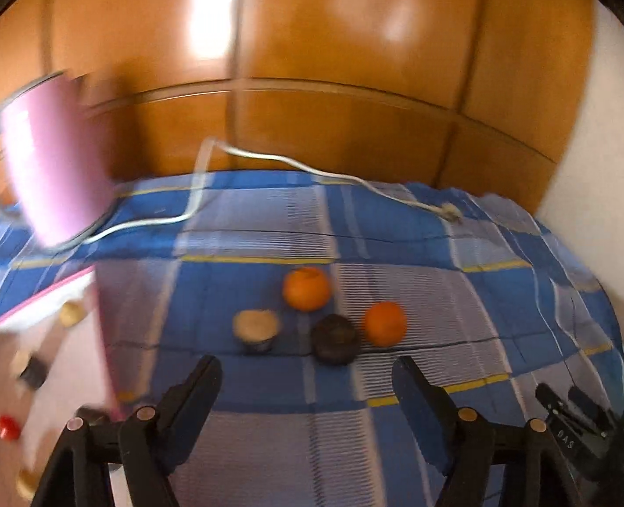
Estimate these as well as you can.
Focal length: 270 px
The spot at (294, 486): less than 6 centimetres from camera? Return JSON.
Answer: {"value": false}
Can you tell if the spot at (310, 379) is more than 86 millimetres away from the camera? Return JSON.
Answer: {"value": true}
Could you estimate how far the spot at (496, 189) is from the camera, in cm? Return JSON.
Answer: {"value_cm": 50.1}
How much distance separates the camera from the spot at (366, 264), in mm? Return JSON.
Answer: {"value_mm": 288}
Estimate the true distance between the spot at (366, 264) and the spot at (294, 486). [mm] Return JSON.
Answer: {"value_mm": 223}
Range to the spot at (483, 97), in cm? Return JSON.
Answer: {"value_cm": 36.4}
